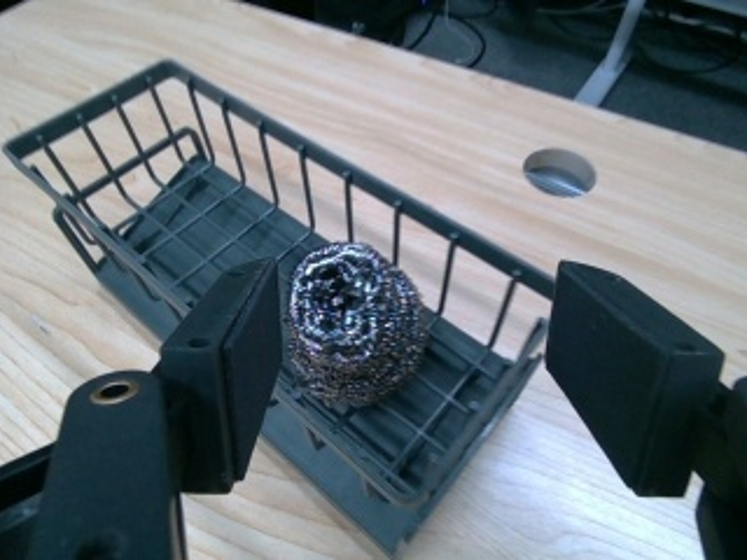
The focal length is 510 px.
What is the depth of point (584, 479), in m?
0.232
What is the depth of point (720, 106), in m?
1.411
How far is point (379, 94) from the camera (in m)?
0.412
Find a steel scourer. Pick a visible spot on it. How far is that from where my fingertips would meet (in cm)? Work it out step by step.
Where the fingertips would meet: pixel (415, 309), depth: about 11.2 cm
Steel scourer: pixel (355, 320), depth: about 17.2 cm
Ahead = object depth - fingertip depth = 17.2 - 11.2 = 6.0 cm
Right of the fingertips: about -1.5 cm
Down from the fingertips: about 0.7 cm
Distance = sqrt(ahead^2 + right^2 + down^2) = sqrt(6.0^2 + (-1.5)^2 + 0.7^2) = 6.2 cm
